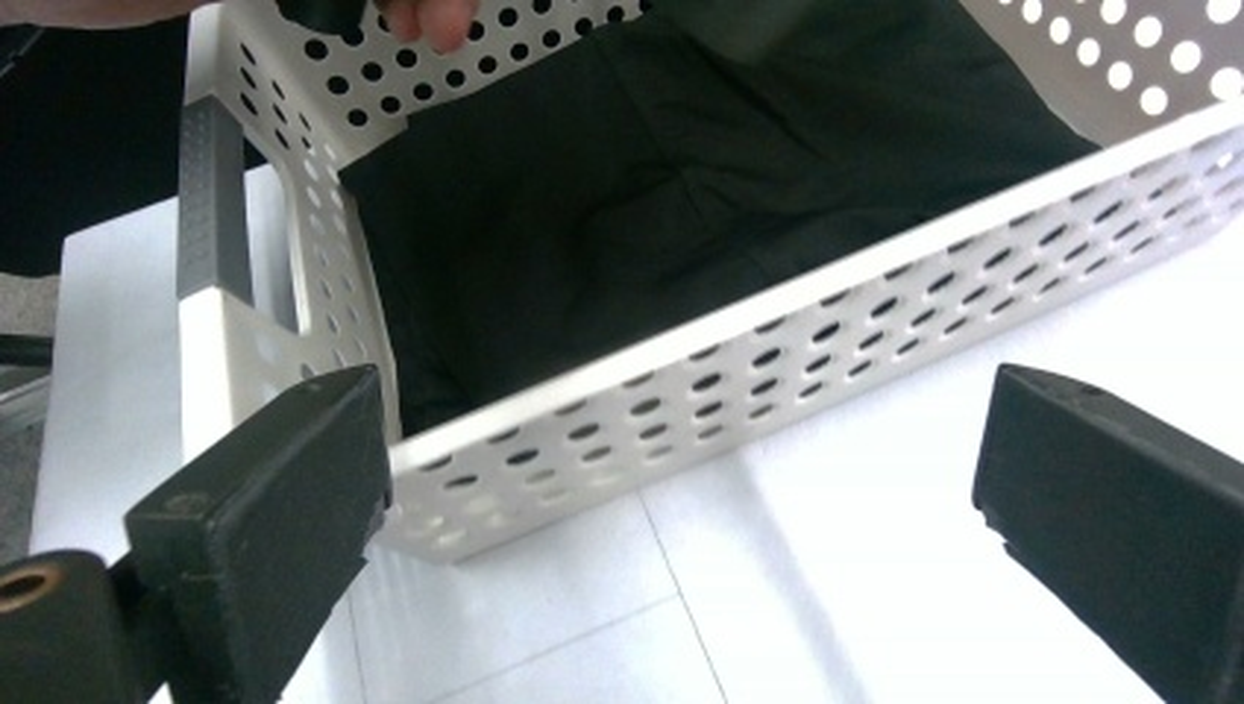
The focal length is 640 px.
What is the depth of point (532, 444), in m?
0.136
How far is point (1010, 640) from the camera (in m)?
0.156
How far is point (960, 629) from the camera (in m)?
0.159
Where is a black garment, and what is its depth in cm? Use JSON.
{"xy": [597, 198], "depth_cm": 23.5}
